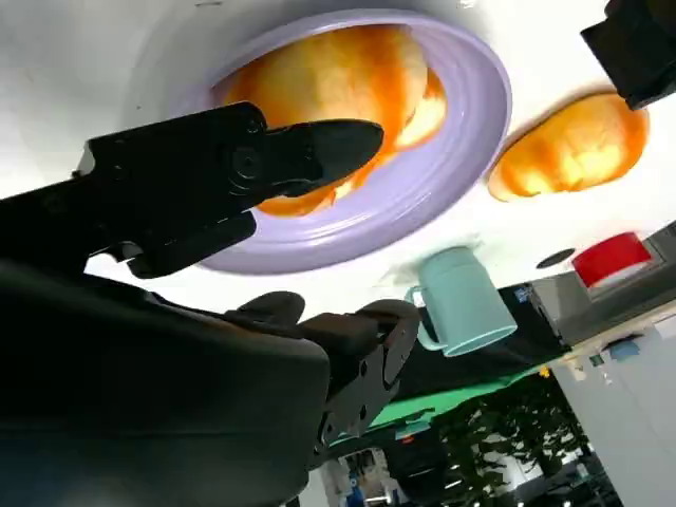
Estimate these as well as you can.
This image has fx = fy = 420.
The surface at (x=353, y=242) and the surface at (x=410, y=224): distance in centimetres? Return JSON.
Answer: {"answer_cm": 4.4}
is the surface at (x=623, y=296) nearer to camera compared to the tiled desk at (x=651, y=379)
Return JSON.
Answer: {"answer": null}
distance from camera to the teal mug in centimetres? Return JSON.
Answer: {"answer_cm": 40.5}
